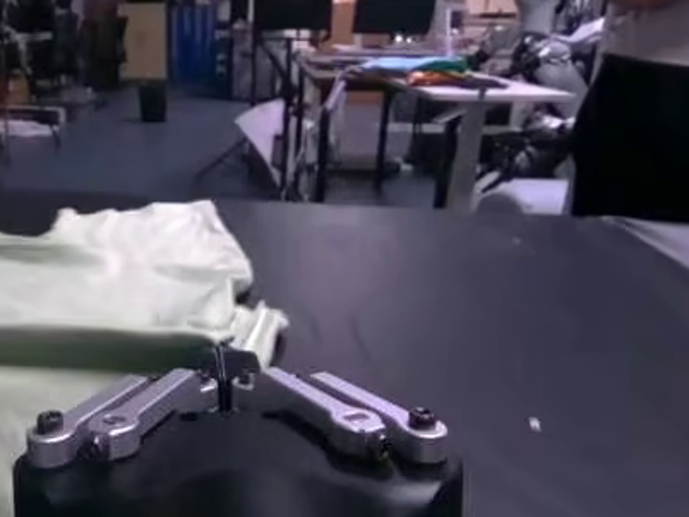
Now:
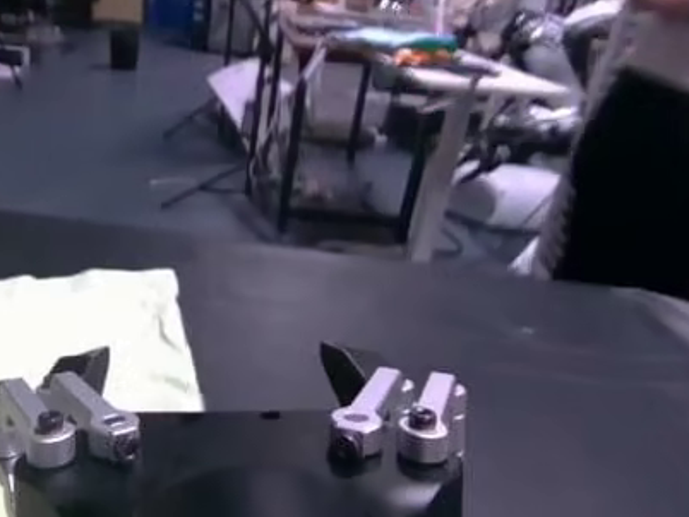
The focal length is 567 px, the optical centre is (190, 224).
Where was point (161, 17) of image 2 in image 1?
[185, 73]
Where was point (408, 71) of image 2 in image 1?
[420, 89]
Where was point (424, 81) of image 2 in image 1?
[434, 95]
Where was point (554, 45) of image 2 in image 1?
[563, 62]
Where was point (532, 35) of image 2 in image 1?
[539, 54]
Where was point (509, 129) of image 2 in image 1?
[521, 132]
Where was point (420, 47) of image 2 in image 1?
[432, 69]
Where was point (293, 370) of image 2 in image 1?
[335, 267]
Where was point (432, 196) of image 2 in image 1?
[456, 200]
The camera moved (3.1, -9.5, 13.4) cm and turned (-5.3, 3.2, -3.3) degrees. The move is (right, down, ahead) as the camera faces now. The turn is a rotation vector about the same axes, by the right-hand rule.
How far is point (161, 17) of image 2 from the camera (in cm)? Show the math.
Same point in image 1: (185, 73)
Lens distortion: small
Without the rotation = (185, 73) rotated by (5.3, -3.2, 3.3) degrees = (163, 14)
Disparity in y = 14 − 17 = -3 px, too small to triangulate
Estimated depth ≈ 757.8 cm
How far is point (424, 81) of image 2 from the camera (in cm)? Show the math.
Same point in image 1: (434, 95)
Lens distortion: small
Without the rotation = (434, 95) rotated by (5.3, -3.2, 3.3) degrees = (411, 56)
Disparity in y = 56 − 81 = -25 px
Pixels from centre = 56 − 224 = -168 px
Depth = (focal length × move down − pixels from centre × move ahead) / disparity = (567 × (-9.5) − (-168) × 13.4) / (-25) = (-5386.5 − (-2251.2)) / (-25) = -3135.3 / (-25) = 125.4 cm
